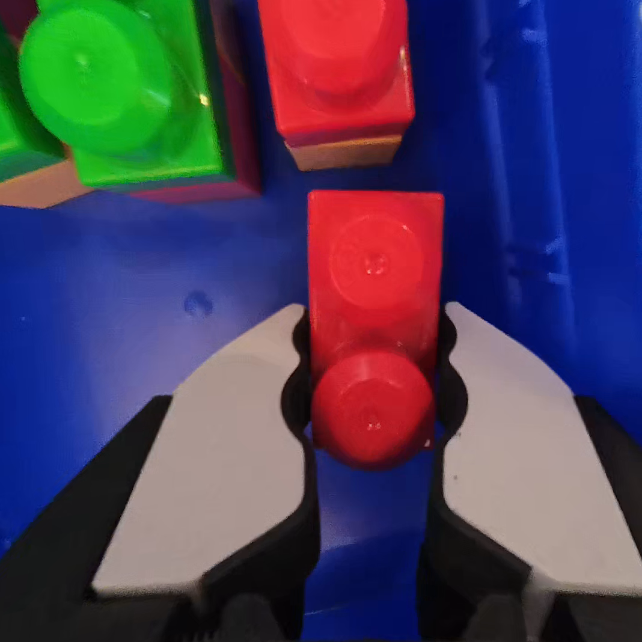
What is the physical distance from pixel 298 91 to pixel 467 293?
3.10 inches

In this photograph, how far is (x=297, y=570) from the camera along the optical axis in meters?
0.073

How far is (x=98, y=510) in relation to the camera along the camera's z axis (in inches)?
2.92

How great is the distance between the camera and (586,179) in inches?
3.29

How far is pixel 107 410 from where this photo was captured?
18.5 cm

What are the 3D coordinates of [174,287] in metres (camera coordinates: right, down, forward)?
(-0.049, -0.011, 0.177)

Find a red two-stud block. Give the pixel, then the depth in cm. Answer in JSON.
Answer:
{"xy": [374, 267], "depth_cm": 9.9}

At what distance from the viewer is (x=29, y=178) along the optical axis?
0.457 feet

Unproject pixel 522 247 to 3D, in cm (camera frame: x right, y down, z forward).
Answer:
(4.9, -1.8, 11.2)

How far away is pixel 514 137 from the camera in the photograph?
4.25 inches

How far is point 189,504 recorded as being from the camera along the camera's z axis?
0.073 m

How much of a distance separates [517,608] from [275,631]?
0.095 ft

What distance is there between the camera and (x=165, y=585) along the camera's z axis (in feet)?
0.206

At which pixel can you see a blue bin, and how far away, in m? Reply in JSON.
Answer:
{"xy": [583, 80], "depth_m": 0.080}
